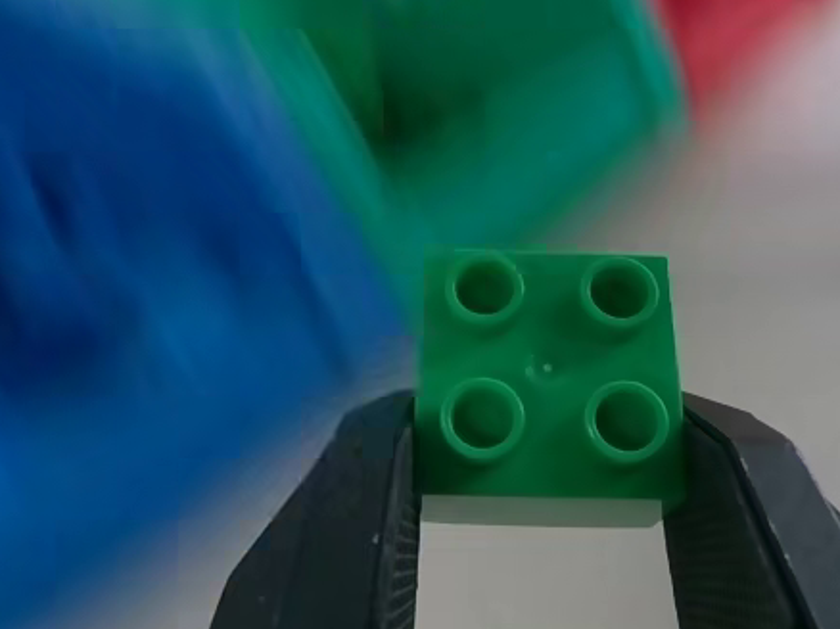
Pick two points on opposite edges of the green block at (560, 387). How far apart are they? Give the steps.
Physical span ≈ 3.2 cm
Opposite edges: (417, 387), (679, 387)
Span in the image = 679 − 417 = 262 px
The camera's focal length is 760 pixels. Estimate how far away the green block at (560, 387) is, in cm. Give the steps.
Depth = focal length × physical span / span in the image = 760 × 3.2 / 262 = 9.3 cm
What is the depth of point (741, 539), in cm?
6.9
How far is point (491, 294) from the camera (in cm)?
10.1
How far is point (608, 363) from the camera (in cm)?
9.5
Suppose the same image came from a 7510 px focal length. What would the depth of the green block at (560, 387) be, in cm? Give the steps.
Depth = focal length × physical span / span in the image = 7510 × 3.2 / 262 = 91.7 cm
